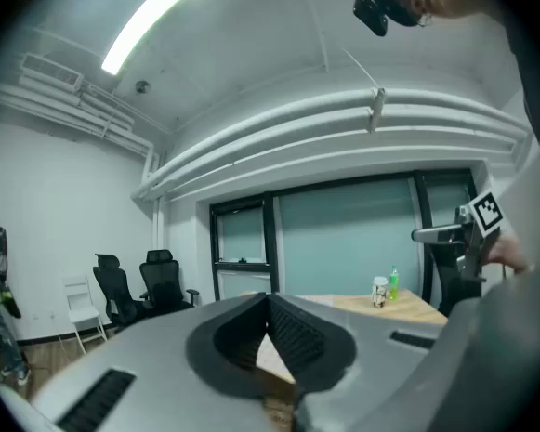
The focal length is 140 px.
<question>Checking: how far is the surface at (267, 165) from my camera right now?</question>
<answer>It's about 1.42 m away.</answer>
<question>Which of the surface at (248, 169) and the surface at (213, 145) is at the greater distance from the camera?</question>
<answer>My answer is the surface at (248, 169).</answer>
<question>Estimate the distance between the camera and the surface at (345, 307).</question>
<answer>0.75 m.</answer>
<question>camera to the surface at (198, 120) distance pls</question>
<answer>Roughly 1.90 m.</answer>
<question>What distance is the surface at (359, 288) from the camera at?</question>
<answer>I'd estimate 1.23 m.</answer>
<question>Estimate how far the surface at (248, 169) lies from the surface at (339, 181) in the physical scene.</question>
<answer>About 0.99 m.</answer>
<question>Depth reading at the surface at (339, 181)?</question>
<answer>The camera is 1.40 m from the surface at (339, 181).</answer>
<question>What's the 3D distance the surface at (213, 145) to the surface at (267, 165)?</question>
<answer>Looks like 0.59 m.</answer>
